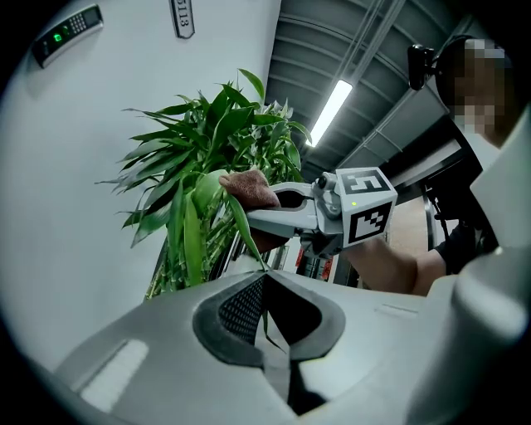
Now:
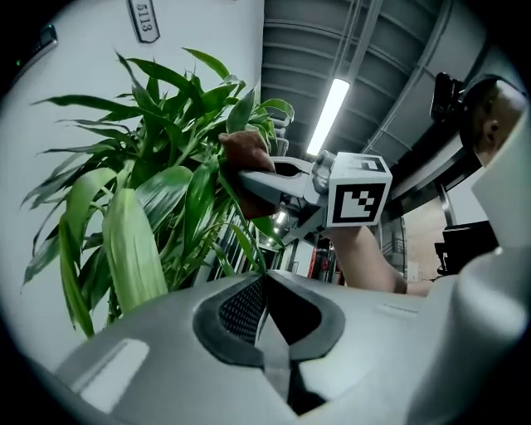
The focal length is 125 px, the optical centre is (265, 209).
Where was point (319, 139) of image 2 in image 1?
[319, 132]
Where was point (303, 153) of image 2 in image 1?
[302, 143]
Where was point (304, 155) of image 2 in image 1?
[302, 146]
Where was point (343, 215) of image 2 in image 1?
moved
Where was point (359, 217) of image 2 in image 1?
moved
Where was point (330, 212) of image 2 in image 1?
moved
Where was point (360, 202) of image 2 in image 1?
moved
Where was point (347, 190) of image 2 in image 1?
moved
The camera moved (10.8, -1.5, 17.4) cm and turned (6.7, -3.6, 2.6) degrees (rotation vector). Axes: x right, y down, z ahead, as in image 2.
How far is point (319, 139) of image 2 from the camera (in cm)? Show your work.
Match in image 1: (319, 132)
Lens distortion: too large to triangulate
Estimated depth ≈ 169.5 cm
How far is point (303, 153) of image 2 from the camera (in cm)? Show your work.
Match in image 1: (302, 143)
Lens distortion: too large to triangulate
Estimated depth ≈ 232.9 cm
